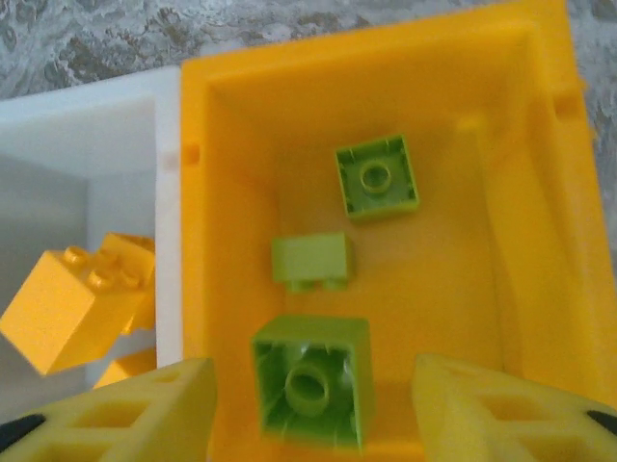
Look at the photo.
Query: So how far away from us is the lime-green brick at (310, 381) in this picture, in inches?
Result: 4.9 inches
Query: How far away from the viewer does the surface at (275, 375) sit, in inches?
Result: 4.9 inches
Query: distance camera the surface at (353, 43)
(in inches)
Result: 4.6 inches
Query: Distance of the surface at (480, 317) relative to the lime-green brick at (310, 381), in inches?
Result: 3.5 inches
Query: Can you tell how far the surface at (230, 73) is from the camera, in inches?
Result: 4.9 inches
